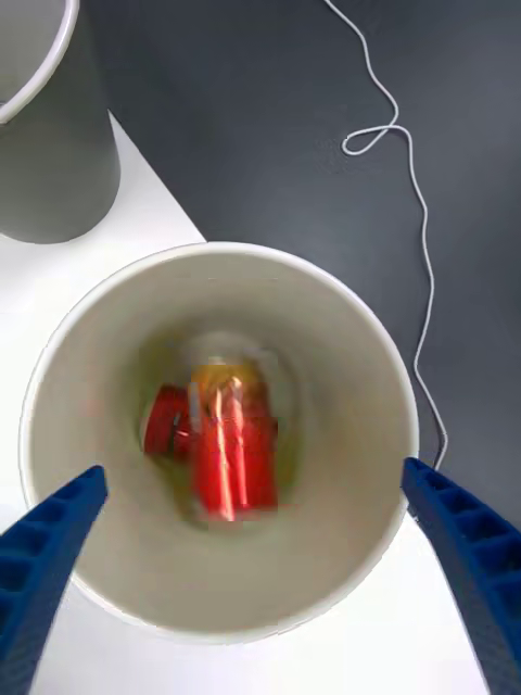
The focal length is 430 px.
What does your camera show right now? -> I'm looking down into a round, pale bin with a shiny red object and a smaller dark red object inside it, with my blue gripper fingers on either side.
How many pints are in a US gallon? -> Eight pints.
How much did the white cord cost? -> I can't tell its price from looking at it.
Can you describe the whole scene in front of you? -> A round, pale container sits in the middle of the view with blurry red and yellowish items at the bottom, and my two blue fingers are at the lower left and right. Part of another container stands on a white surface at the upper left. Beyond the white surface is a dark gray area with a thin white cord running across it.
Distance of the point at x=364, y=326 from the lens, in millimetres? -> 236 millimetres
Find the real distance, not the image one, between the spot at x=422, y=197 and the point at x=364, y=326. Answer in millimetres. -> 1135 millimetres
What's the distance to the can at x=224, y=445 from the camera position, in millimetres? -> 311 millimetres
